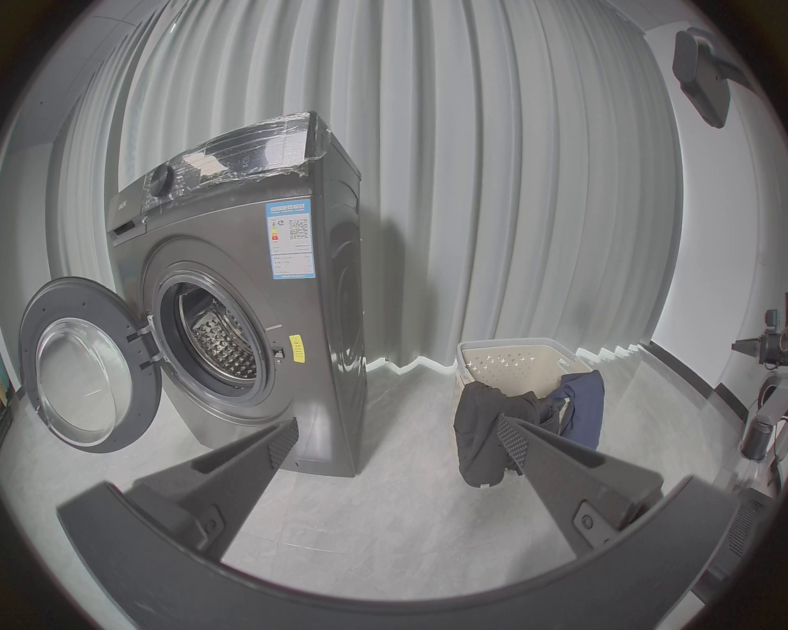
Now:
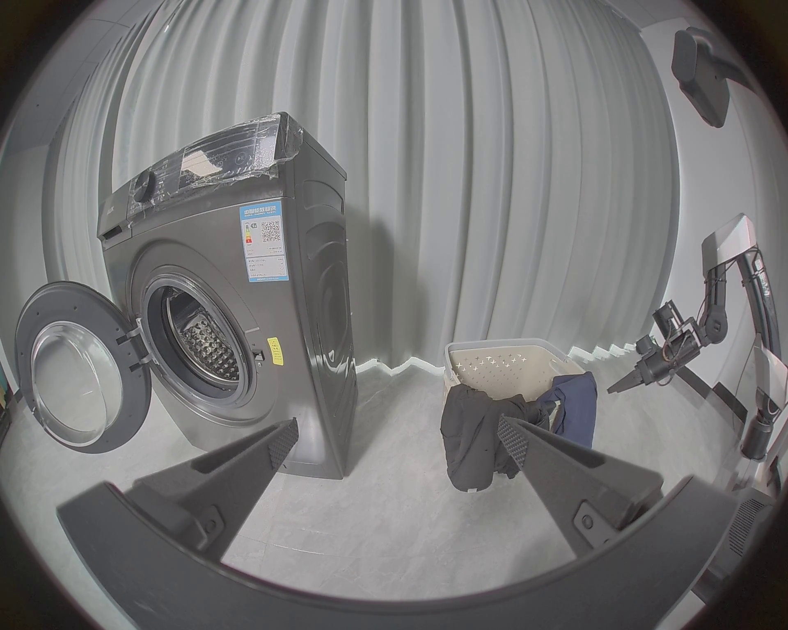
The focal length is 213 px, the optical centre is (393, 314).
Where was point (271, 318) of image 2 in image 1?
[294, 315]
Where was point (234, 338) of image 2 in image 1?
[253, 336]
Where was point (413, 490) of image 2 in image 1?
[424, 487]
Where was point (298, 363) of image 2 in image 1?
[320, 361]
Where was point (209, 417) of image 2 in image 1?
[222, 416]
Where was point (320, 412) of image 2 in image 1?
[337, 410]
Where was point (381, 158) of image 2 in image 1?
[393, 159]
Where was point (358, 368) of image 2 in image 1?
[368, 367]
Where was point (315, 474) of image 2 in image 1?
[327, 472]
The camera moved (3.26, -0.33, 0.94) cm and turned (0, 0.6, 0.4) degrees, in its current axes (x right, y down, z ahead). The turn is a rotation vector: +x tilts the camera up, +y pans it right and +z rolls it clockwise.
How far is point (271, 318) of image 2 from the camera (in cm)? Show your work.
In image 1: (294, 315)
Lens distortion: too large to triangulate
Depth by eye ≈ 30.6 cm
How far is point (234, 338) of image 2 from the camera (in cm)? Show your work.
In image 1: (253, 336)
Lens distortion: too large to triangulate
Depth by eye ≈ 32.5 cm
